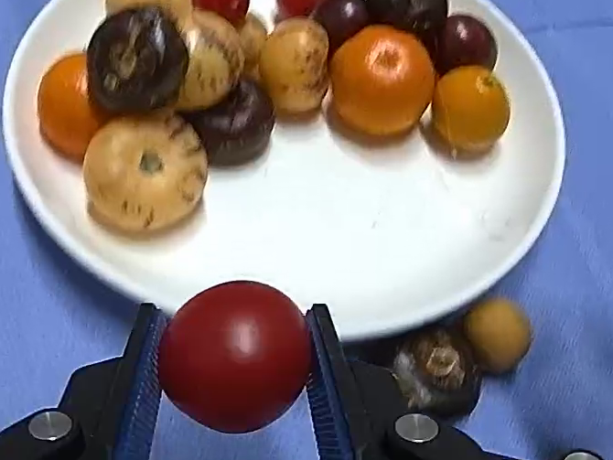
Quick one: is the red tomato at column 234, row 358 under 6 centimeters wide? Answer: Yep.
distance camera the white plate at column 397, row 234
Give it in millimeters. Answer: Approximately 224 millimeters.
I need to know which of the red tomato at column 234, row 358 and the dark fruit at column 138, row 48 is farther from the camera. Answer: The dark fruit, by depth.
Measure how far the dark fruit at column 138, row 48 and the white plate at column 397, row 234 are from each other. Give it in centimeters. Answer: I'd say 12.6 centimeters.
